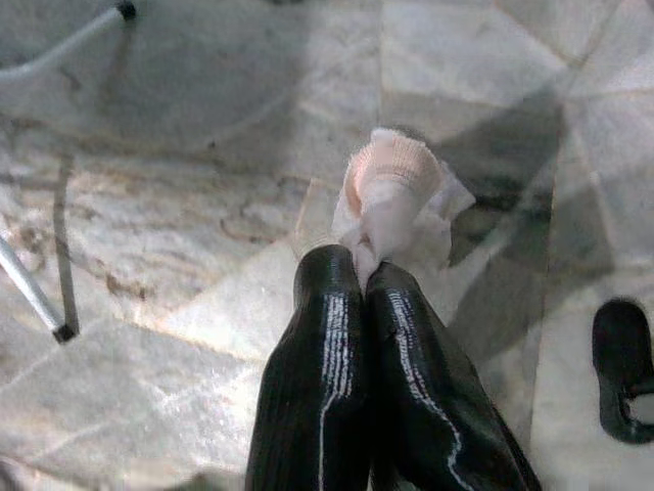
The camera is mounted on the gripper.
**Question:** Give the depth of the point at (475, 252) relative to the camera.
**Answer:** The point at (475, 252) sits 636 mm from the camera.

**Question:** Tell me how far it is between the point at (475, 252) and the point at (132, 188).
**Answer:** The estimated distance from the point at (132, 188) to the point at (475, 252) is 602 mm.

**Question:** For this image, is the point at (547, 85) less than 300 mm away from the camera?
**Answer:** no

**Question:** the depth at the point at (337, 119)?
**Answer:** The point at (337, 119) lies at roughly 680 mm from the camera.

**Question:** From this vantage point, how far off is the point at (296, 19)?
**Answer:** From the lens, the point at (296, 19) is about 700 mm away.

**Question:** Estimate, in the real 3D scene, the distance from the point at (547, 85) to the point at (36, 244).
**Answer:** The point at (547, 85) and the point at (36, 244) are 933 mm apart.

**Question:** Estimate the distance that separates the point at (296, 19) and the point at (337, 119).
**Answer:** Taking depth into account, the point at (296, 19) and the point at (337, 119) are 193 mm apart.

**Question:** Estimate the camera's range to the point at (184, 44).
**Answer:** Measured from the camera, the point at (184, 44) is 733 mm away.

